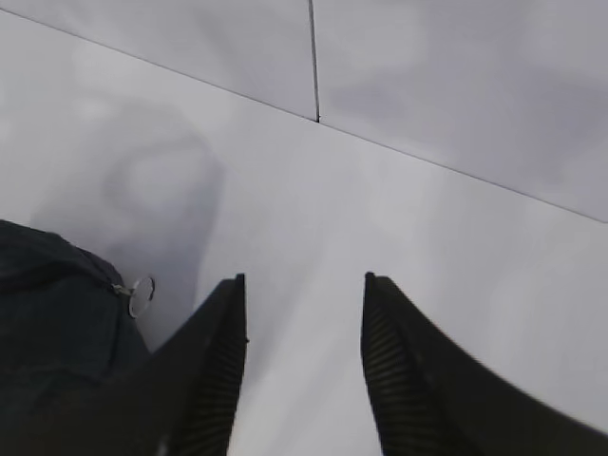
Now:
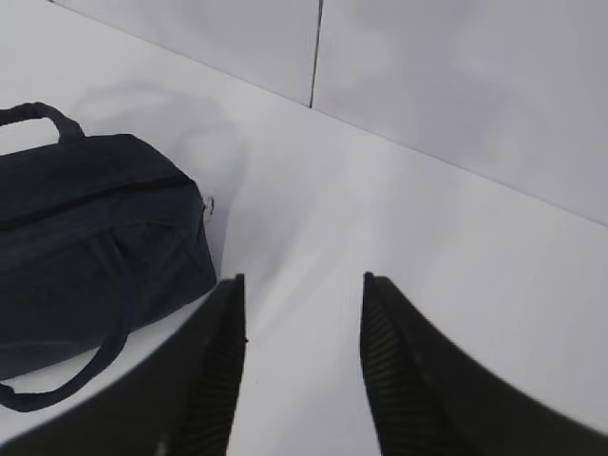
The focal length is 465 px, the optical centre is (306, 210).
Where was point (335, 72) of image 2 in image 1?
[344, 72]
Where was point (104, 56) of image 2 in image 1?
[38, 67]
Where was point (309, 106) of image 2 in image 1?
[314, 121]
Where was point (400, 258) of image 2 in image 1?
hidden
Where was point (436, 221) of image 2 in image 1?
[508, 289]
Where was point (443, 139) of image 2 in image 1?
[515, 162]
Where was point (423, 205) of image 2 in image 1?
[486, 263]
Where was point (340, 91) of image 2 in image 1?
[354, 98]
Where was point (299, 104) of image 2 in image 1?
[299, 116]
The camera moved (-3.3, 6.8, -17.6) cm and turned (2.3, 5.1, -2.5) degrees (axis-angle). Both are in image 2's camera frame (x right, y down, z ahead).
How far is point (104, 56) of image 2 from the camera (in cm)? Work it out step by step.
In image 1: (38, 67)
Lens distortion: small
With the camera's turn undone = (38, 67) rotated by (-2.3, -5.1, 2.5) degrees = (-10, 67)
Shift in x = -10 - 104 = -114 px
Pixels from centre = -10 - 306 = -316 px
Depth = (focal length × move right - pixels from centre × move ahead) / shift = (465 × (-3.3) - (-316) × (-17.6)) / (-114) = (-1534.5 - 5561.6) / (-114) = -7096.1 / (-114) = 62.2 cm
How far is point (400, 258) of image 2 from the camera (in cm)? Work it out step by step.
In image 1: hidden, so can't triangulate
Estimated depth ≈ 52.5 cm
